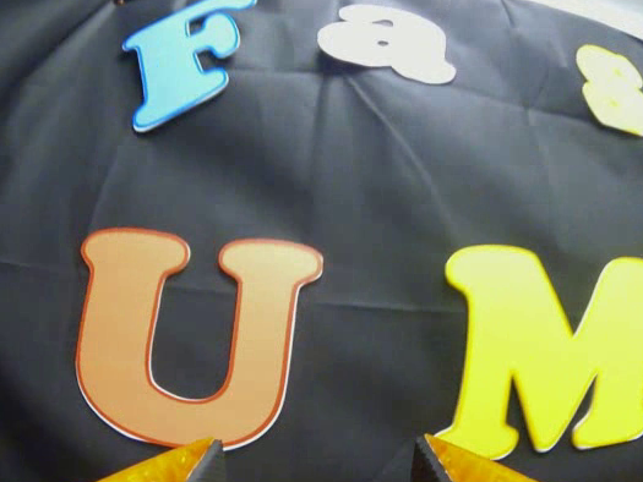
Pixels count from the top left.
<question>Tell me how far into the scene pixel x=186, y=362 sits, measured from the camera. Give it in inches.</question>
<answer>15.4</answer>
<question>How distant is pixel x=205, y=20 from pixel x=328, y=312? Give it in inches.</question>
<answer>24.4</answer>
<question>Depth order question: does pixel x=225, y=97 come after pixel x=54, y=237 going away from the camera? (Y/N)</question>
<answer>Y</answer>
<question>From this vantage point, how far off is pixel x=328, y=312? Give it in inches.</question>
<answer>16.3</answer>
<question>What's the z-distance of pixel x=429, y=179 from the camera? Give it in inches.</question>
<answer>18.7</answer>
